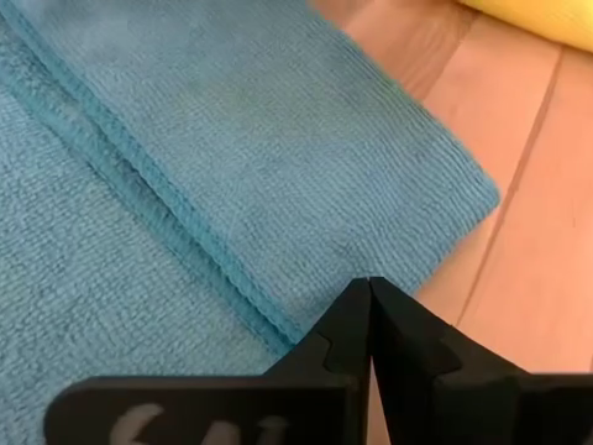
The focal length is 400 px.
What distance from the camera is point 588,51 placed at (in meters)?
0.174

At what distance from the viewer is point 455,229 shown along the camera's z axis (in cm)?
12.0

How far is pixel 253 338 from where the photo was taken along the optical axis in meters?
0.104

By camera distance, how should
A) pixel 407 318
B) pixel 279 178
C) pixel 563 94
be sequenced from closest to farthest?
pixel 407 318, pixel 279 178, pixel 563 94

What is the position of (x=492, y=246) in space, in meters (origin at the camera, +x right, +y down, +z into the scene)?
(0.062, 0.008, 0.123)

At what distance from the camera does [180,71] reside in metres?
0.134

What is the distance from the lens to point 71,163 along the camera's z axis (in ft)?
0.391

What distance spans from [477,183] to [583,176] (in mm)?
53

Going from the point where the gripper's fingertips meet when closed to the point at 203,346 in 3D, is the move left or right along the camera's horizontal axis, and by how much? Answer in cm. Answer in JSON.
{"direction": "left", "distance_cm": 4.2}

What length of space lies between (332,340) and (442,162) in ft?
0.276

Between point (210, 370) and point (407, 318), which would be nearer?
point (407, 318)

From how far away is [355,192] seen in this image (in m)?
0.120

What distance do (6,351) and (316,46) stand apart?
0.132 meters

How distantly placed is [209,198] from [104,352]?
4.7 centimetres

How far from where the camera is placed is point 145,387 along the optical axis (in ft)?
0.116

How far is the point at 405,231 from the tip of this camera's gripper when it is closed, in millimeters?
24

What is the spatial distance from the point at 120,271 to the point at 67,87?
0.202 feet

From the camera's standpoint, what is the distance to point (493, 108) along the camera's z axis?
0.151 m

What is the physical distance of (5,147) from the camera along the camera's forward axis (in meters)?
0.118

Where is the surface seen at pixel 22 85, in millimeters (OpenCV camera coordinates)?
(-81, -41, 125)

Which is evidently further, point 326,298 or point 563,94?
point 563,94

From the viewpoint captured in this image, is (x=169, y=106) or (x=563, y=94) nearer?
(x=169, y=106)

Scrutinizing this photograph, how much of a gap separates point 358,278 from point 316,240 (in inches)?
0.64

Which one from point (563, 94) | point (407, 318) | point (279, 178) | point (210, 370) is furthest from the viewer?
point (563, 94)

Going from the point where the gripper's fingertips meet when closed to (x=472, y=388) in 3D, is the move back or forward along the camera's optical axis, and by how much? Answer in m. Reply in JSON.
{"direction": "back", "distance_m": 0.064}

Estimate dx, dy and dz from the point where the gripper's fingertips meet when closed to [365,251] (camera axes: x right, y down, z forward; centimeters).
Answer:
(0.1, -1.2, 0.4)

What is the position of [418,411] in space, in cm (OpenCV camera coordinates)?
(2.0, 3.1, 6.3)
